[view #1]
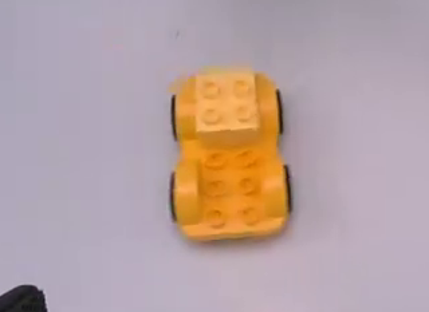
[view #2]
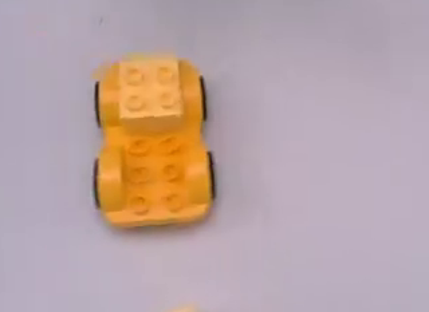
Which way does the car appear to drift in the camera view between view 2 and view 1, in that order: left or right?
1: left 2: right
2
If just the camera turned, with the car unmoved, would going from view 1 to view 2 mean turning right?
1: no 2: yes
2
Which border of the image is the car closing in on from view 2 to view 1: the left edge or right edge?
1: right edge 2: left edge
1
